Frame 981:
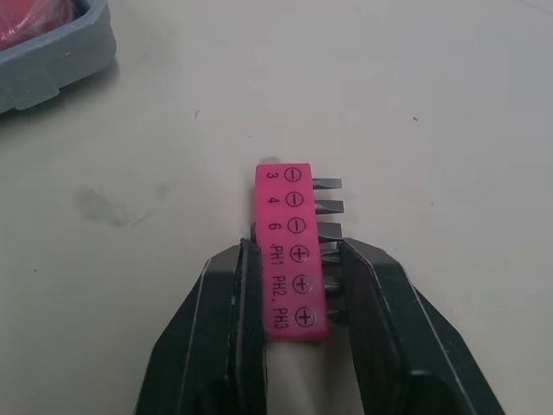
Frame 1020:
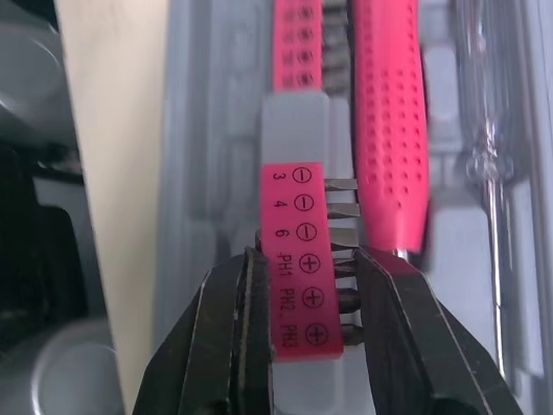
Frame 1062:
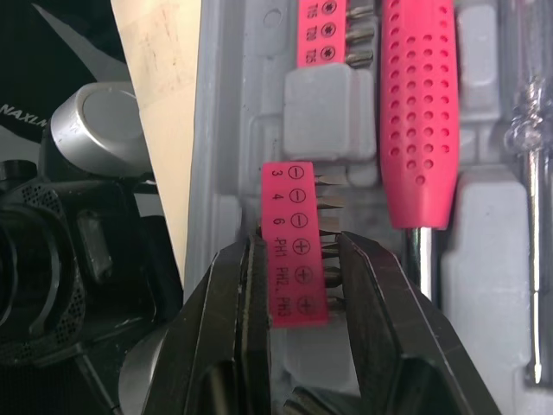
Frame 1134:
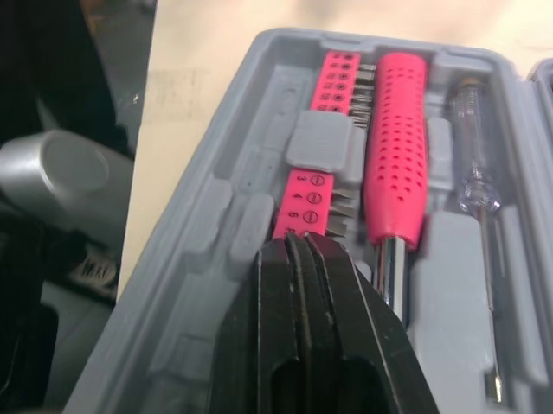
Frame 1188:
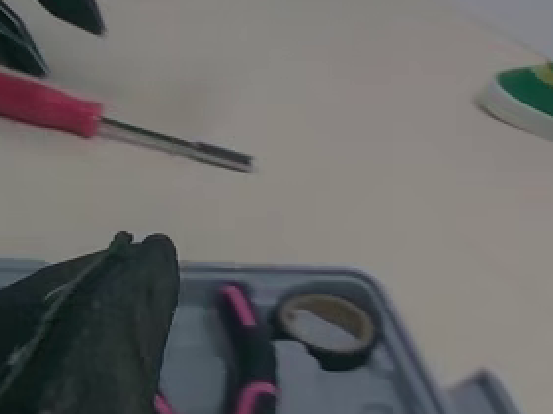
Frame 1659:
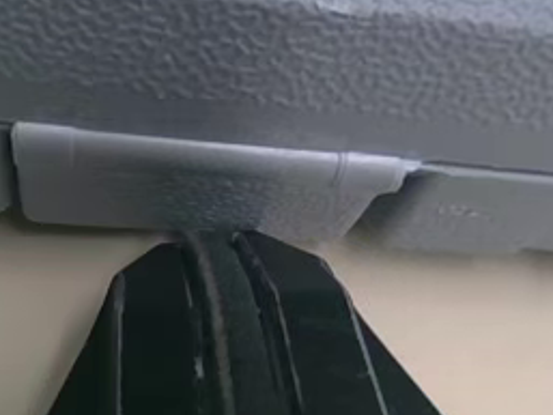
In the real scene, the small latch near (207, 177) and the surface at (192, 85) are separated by 1.0 cm, point to point.
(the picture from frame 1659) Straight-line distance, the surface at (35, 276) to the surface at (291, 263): 3.6 cm.
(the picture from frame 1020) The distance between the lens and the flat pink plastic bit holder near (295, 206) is 10.0 cm.
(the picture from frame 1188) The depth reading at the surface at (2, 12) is 42.2 cm.
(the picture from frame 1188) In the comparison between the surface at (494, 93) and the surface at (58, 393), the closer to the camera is the surface at (58, 393).
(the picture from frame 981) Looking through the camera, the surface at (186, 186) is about 11.8 cm away.
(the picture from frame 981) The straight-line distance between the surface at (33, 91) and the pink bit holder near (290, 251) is 9.7 cm.
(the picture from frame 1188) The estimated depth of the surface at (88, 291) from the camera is 7.8 cm.
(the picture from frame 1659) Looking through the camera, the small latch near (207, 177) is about 8.2 cm away.
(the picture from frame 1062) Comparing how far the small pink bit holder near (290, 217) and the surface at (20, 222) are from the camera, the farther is the surface at (20, 222).
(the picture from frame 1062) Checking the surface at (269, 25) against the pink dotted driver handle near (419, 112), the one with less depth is the pink dotted driver handle near (419, 112).
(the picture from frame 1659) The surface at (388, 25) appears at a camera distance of 7.2 cm.
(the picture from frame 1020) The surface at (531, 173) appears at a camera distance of 11.9 cm.
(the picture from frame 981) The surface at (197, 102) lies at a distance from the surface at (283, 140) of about 3.6 cm.
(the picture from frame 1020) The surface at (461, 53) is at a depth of 13.2 cm.
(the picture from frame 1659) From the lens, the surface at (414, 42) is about 7.4 cm away.
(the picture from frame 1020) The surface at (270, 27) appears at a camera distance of 14.5 cm.
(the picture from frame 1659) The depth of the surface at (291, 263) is 8.0 cm.
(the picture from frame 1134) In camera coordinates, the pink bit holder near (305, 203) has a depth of 11.8 cm.
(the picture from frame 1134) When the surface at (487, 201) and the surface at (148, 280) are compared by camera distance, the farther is the surface at (487, 201).
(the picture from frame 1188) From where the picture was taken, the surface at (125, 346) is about 8.4 cm away.
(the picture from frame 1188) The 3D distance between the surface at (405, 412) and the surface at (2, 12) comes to 29.0 cm.
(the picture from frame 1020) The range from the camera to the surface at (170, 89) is 15.5 cm.
